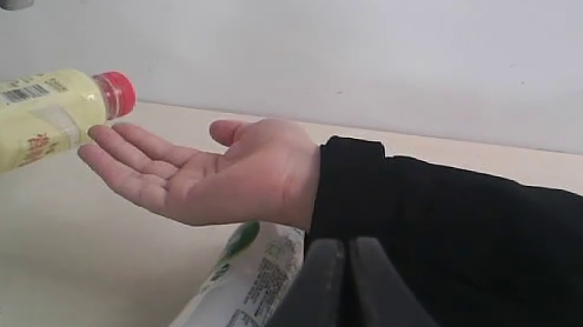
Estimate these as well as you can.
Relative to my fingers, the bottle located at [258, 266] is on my left.
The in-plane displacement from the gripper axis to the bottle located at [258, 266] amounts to 2.0 inches left and 5.6 inches down.
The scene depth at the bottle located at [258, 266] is 14.5 inches.
